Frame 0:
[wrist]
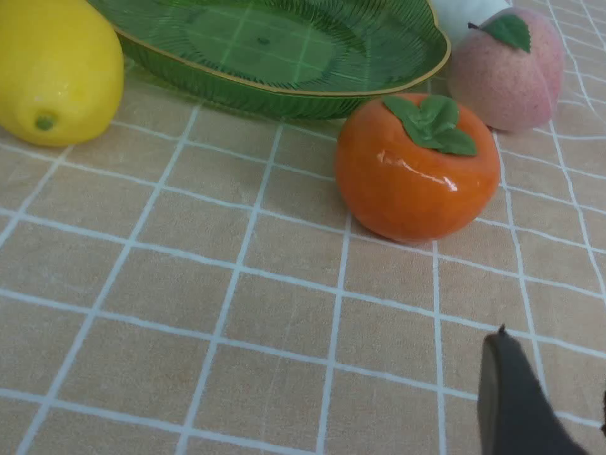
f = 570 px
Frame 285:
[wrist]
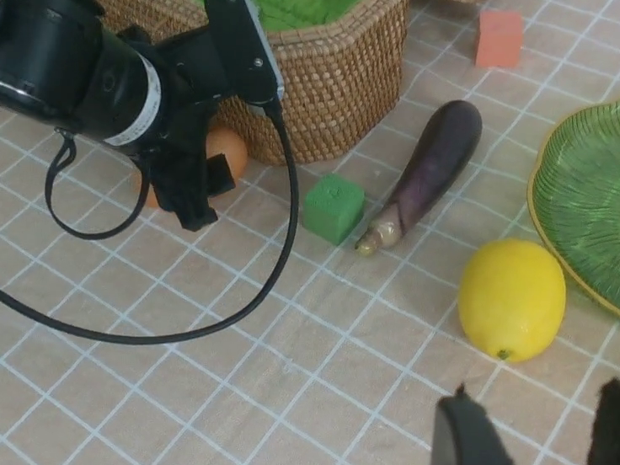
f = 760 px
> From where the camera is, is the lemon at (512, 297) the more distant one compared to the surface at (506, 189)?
No.
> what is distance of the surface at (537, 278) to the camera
The distance from the camera to the surface at (537, 278) is 19.6 inches.
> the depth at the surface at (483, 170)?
The image puts the surface at (483, 170) at a depth of 25.5 inches.
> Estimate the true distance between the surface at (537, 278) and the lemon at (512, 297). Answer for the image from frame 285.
The straight-line distance between the surface at (537, 278) and the lemon at (512, 297) is 0.8 inches.
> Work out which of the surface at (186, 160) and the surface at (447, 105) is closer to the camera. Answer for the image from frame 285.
Between the surface at (186, 160) and the surface at (447, 105), the one that comes first in depth is the surface at (186, 160).
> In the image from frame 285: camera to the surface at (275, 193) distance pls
Seen from the camera, the surface at (275, 193) lies at a depth of 25.1 inches.
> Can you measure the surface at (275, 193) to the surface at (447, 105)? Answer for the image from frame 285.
Going straight from the surface at (275, 193) to the surface at (447, 105) covers 6.2 inches.
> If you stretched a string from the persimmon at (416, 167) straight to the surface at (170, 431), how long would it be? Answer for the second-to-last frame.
A string stretched from the persimmon at (416, 167) to the surface at (170, 431) would measure 5.9 inches.
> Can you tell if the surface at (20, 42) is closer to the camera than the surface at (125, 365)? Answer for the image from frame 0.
No.
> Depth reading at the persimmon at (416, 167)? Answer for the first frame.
From the lens, the persimmon at (416, 167) is about 10.1 inches away.
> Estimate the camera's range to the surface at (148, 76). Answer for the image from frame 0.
The surface at (148, 76) lies at roughly 13.9 inches from the camera.
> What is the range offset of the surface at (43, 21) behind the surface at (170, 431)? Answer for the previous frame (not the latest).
The depth of the surface at (43, 21) exceeds that of the surface at (170, 431) by 2.2 inches.
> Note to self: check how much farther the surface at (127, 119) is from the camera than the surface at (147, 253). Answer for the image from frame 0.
The depth gap between the surface at (147, 253) and the farther surface at (127, 119) is 2.5 inches.
